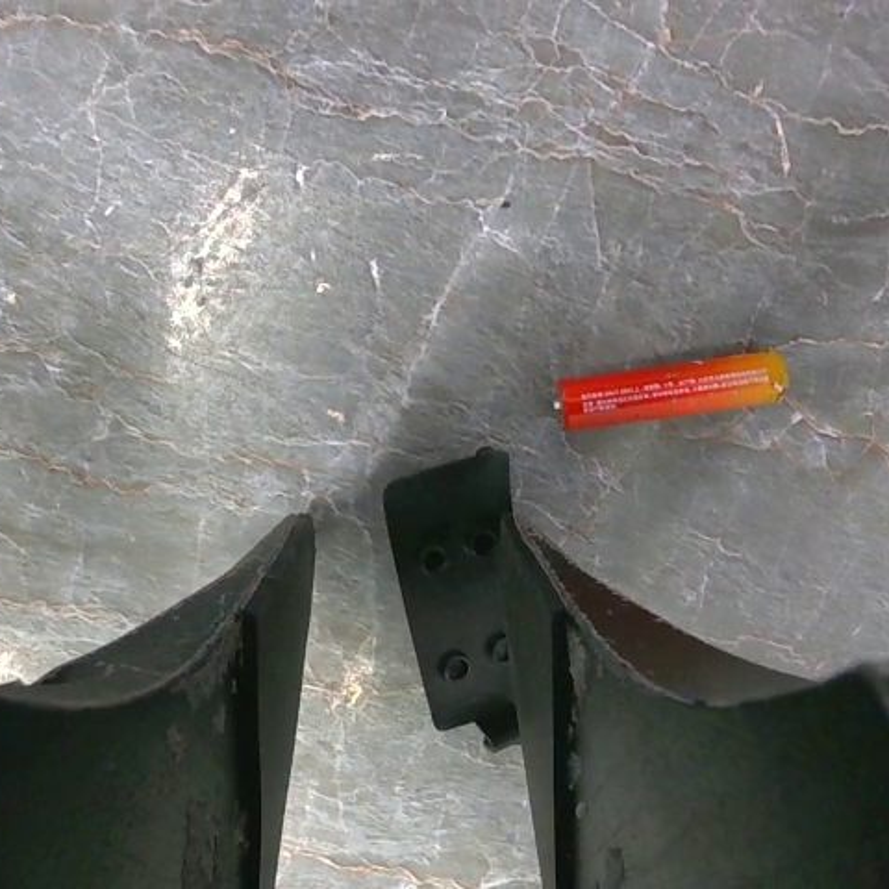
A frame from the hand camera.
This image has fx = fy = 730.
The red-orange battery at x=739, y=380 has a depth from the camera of 136 mm.
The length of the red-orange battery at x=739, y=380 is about 43 mm.
